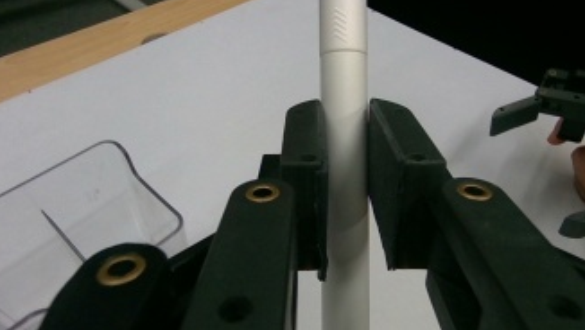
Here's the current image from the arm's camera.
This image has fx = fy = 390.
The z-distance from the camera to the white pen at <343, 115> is 9.5 cm.
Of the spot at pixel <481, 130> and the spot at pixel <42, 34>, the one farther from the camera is the spot at pixel <42, 34>.
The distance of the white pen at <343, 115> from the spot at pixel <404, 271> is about 22.0 cm.
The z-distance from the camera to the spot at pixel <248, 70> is 42.8 cm.
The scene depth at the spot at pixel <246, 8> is 51.5 cm.
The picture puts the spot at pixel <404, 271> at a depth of 28.4 cm.
